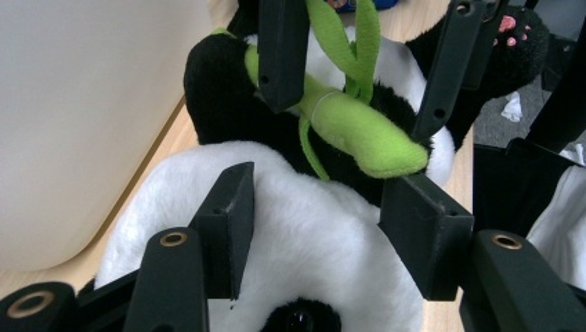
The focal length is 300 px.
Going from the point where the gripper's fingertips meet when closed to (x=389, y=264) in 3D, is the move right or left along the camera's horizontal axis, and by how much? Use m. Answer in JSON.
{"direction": "right", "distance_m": 0.019}

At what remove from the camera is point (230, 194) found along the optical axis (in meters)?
0.074

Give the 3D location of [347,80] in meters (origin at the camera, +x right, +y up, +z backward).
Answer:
(0.019, 0.030, -0.104)

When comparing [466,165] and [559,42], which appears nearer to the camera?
[466,165]

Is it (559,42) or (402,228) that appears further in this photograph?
(559,42)

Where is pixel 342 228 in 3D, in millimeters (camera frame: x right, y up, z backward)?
(16, -20, -95)

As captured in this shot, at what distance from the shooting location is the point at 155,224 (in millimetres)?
96

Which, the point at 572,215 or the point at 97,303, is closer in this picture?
the point at 97,303

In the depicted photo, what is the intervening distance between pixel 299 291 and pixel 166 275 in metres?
0.046

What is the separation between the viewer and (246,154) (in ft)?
0.327

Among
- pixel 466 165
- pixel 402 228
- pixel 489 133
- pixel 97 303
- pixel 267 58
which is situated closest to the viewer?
pixel 97 303

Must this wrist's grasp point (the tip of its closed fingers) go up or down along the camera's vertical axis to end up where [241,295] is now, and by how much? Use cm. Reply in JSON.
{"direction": "down", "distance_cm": 3.4}

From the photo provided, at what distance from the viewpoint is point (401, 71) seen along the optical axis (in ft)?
0.396

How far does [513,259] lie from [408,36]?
0.934 feet

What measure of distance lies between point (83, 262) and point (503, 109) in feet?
4.035

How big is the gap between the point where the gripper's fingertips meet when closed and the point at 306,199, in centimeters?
2.0

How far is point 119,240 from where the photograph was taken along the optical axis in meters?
0.099

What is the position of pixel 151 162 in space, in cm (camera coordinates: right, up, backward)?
(-11.0, 0.3, -23.3)

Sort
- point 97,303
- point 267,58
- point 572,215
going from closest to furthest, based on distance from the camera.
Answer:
point 97,303
point 267,58
point 572,215

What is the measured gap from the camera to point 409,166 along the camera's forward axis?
81mm

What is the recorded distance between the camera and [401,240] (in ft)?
0.272

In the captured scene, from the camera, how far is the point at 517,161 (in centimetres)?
35.4

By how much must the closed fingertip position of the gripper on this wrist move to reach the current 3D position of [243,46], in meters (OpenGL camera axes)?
(-0.030, 0.058, -0.013)

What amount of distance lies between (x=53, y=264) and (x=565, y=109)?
1.901 ft

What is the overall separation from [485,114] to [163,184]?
1181mm

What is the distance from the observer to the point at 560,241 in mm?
272
